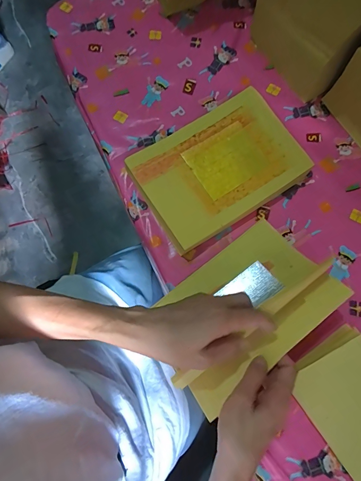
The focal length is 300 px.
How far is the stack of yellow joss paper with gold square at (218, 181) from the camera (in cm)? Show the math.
Edge pixels: (150, 209), (285, 127)
Actual size ≈ 23.4 cm
Apparent size = sqrt((285 - 150)^2 + (209 - 127)^2) = 158 px
Distance = focal length * actual size / apparent size = 300 * 23.4 / 158 = 44.4 cm
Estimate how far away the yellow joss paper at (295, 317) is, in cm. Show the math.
Edge pixels: (185, 386), (328, 259)
Actual size ≈ 23.8 cm
Apparent size = sqrt((328 - 185)^2 + (386 - 259)^2) = 191 px
Distance = focal length * actual size / apparent size = 300 * 23.8 / 191 = 37.4 cm
